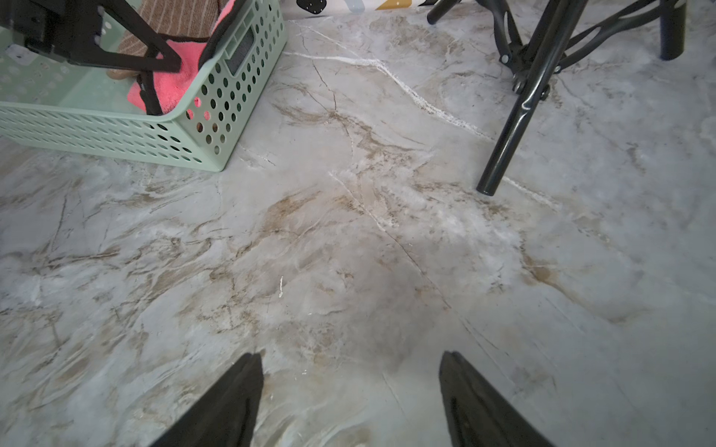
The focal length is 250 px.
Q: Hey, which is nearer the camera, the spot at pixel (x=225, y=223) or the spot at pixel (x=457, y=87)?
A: Between the spot at pixel (x=225, y=223) and the spot at pixel (x=457, y=87), the one that comes first in depth is the spot at pixel (x=225, y=223).
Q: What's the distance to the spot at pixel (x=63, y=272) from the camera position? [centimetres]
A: The image puts the spot at pixel (x=63, y=272) at a depth of 25.1 centimeters.
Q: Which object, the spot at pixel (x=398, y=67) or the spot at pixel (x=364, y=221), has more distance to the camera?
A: Checking the spot at pixel (x=398, y=67) against the spot at pixel (x=364, y=221), the farther from the camera turns out to be the spot at pixel (x=398, y=67).
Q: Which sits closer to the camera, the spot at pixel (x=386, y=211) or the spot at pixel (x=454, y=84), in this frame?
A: Between the spot at pixel (x=386, y=211) and the spot at pixel (x=454, y=84), the one more in the foreground is the spot at pixel (x=386, y=211).
